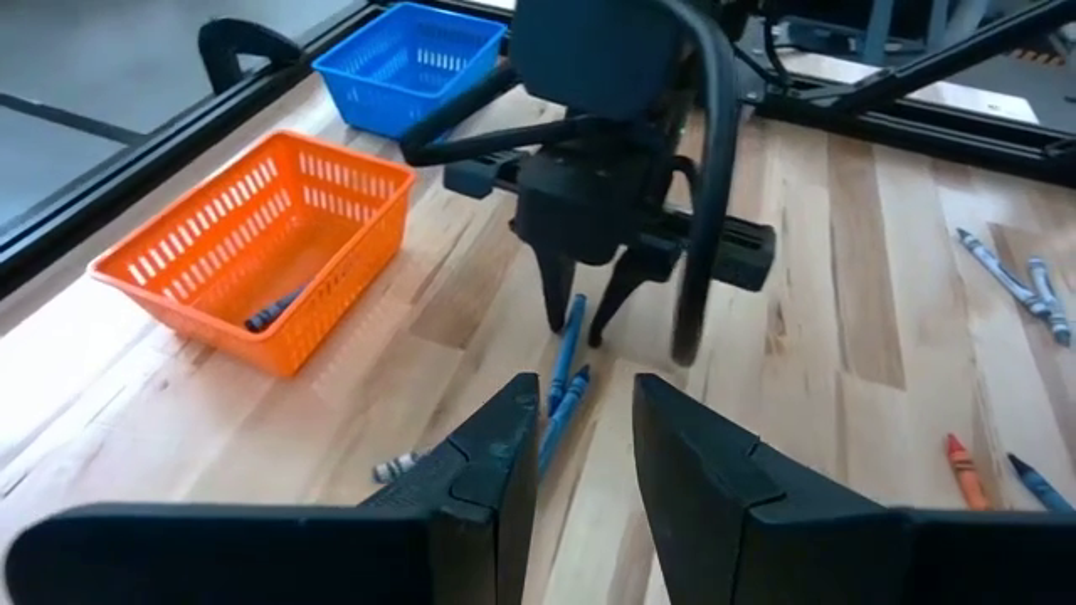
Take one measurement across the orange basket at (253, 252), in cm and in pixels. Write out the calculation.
Real size ~ 11.8 cm
Edges: (201, 181), (351, 306)
Apparent size = sqrt((351 - 201)**2 + (306 - 181)**2) = 195 px
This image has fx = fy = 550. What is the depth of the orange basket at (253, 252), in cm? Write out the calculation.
Distance = focal length * real size / apparent size = 550 * 11.8 / 195 = 33.3 cm
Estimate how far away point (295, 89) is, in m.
0.515
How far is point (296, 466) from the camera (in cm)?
27.7
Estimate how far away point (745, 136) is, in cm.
51.9
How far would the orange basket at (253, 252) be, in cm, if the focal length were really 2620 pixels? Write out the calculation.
Distance = focal length * real size / apparent size = 2620 * 11.8 / 195 = 158.5 cm
